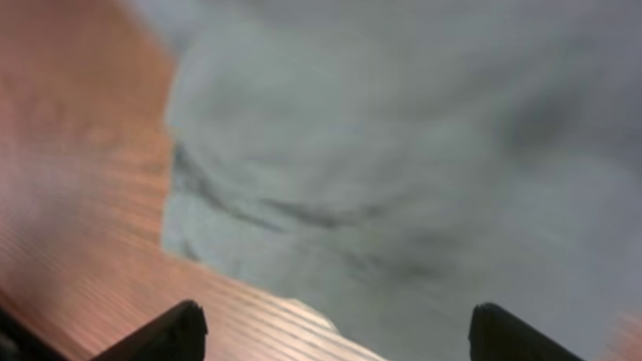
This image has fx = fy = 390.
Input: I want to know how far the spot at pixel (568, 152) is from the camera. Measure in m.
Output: 0.194 m
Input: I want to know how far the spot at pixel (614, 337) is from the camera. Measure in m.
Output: 0.193 m
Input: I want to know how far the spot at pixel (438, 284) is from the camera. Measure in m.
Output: 0.223 m
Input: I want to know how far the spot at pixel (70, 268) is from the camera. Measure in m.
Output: 0.332 m
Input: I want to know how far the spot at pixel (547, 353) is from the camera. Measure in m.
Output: 0.064 m
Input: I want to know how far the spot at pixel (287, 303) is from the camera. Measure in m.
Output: 0.260 m
